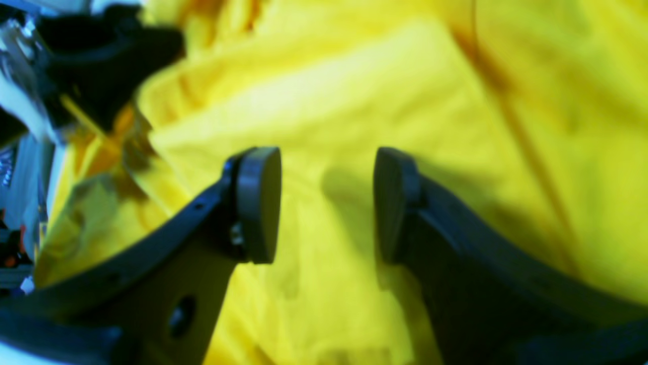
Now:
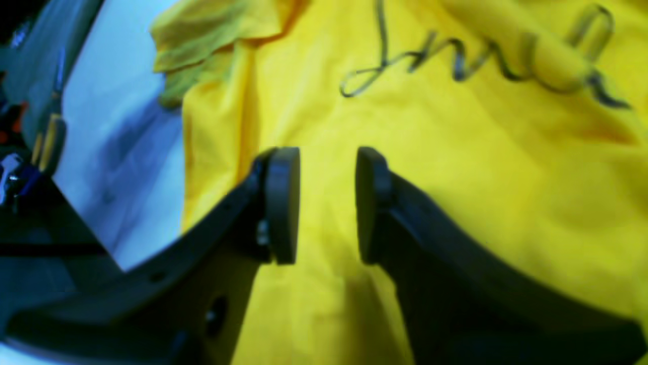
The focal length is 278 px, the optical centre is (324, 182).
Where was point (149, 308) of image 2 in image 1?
on the gripper
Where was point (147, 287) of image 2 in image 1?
on the gripper
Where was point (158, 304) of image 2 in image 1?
on the gripper
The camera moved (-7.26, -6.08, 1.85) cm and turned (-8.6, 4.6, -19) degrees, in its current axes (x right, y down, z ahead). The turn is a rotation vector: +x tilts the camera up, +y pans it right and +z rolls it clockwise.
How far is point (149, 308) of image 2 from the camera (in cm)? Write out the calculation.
Same point in image 1: it moves with the camera, so can't triangulate
Depth ~ 5.0 cm
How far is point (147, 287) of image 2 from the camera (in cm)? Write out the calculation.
Same point in image 1: it moves with the camera, so can't triangulate
Depth ~ 5.5 cm
